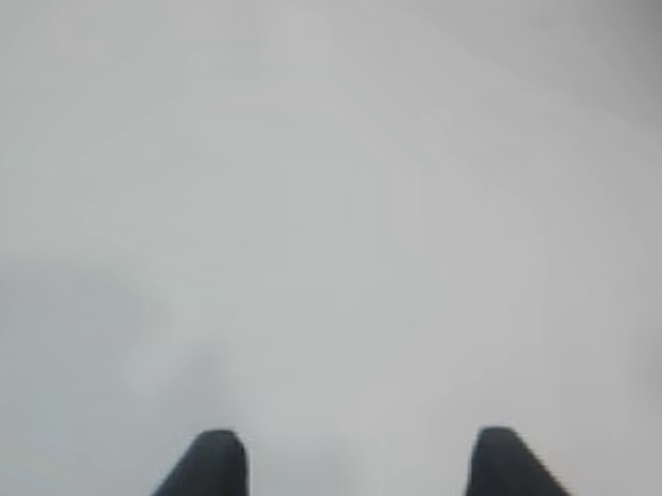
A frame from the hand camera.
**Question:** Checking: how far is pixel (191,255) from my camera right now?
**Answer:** 44.0 centimeters

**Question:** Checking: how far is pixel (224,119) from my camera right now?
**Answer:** 48.6 centimeters

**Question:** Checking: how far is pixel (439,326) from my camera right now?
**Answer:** 40.2 centimeters

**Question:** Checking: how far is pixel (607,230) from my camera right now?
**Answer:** 42.0 centimeters

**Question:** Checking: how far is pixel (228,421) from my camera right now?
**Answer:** 38.9 centimeters

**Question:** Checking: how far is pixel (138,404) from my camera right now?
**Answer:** 39.8 centimeters

